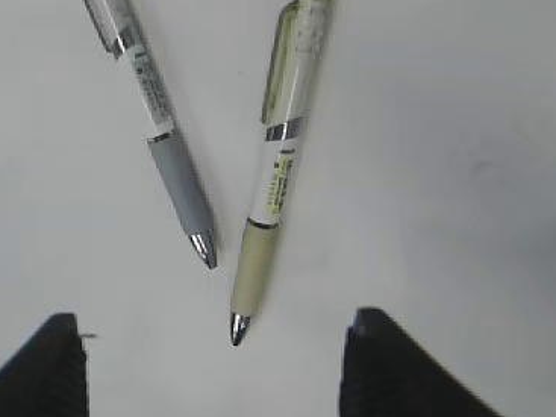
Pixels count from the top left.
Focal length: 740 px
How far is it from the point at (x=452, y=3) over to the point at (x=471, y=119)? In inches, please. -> Straight line: 1.5 in.
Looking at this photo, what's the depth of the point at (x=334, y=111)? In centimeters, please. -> Its depth is about 26.1 cm.
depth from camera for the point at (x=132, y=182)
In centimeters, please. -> It's roughly 29.1 cm from the lens.
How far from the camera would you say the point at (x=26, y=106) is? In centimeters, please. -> The point at (x=26, y=106) sits about 29.2 cm away.
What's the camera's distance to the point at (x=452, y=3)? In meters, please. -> About 0.240 m.
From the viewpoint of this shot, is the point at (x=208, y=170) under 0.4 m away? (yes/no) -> Yes
